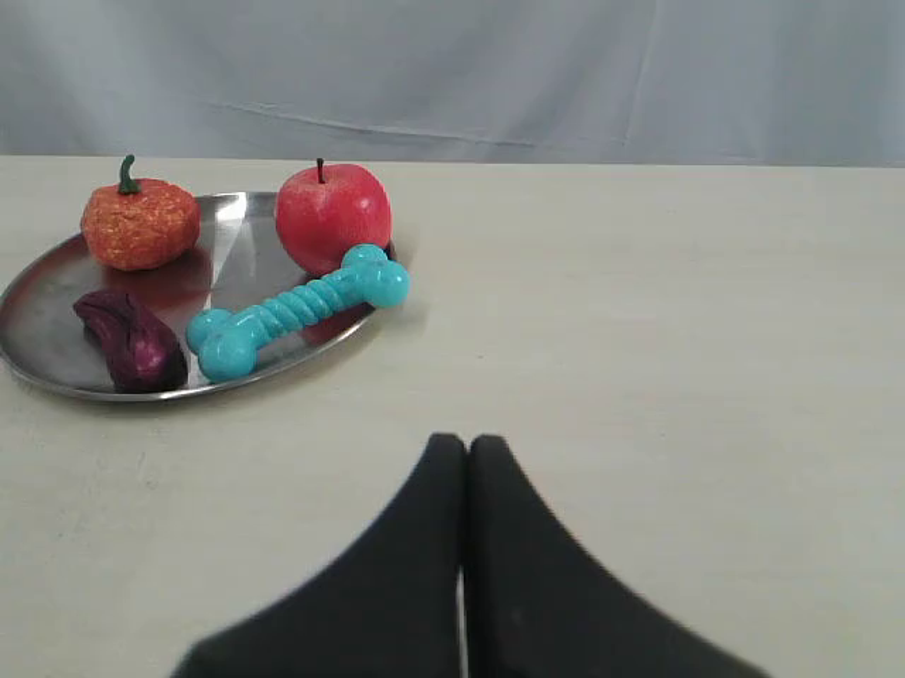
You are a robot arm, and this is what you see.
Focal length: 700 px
Jaw opening for the red apple near (331, 211) in mm? Roughly is fine.
approx. 79 mm
what is distance between the red apple near (331, 211) and the silver plate near (236, 267)
I need it in mm. Roughly is fine.
approx. 98 mm
